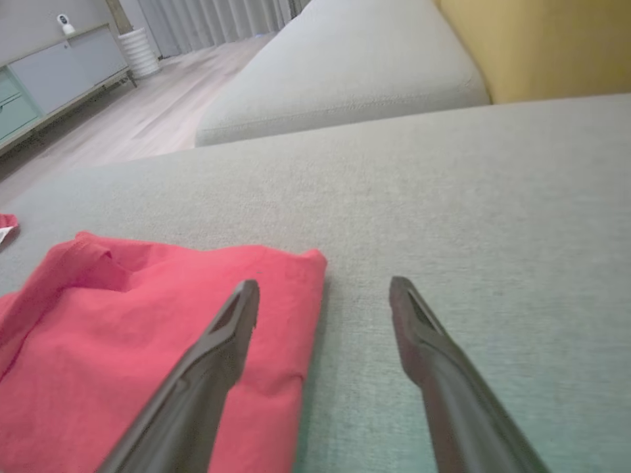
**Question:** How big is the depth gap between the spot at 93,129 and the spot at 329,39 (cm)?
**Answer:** Around 140.1 cm

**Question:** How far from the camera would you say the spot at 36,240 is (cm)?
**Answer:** Around 35.7 cm

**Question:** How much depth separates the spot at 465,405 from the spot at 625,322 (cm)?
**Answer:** Around 8.7 cm

